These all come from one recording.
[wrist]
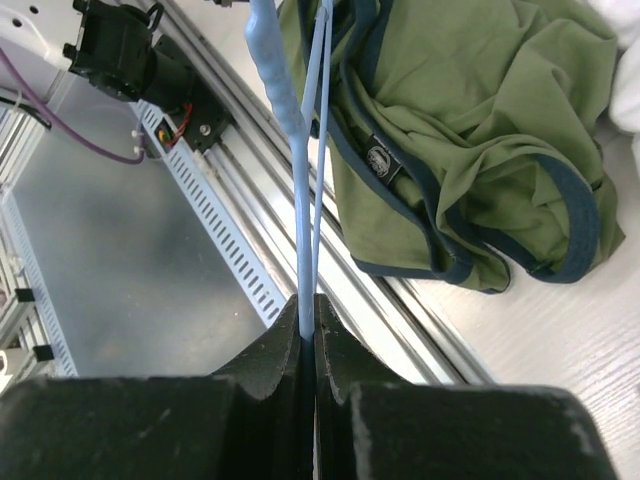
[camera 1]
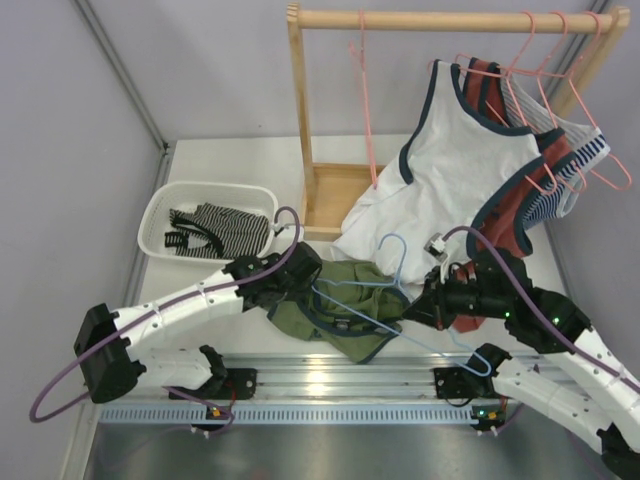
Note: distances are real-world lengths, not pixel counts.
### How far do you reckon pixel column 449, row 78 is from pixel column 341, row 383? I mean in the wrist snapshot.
27.3 centimetres.

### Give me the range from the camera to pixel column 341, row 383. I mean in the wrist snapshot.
6.7 centimetres.

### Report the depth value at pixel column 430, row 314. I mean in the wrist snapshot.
34.7 centimetres.

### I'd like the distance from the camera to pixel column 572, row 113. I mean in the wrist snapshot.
23.4 centimetres.

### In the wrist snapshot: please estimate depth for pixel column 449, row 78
28.1 centimetres.

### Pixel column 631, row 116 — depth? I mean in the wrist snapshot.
22.6 centimetres.

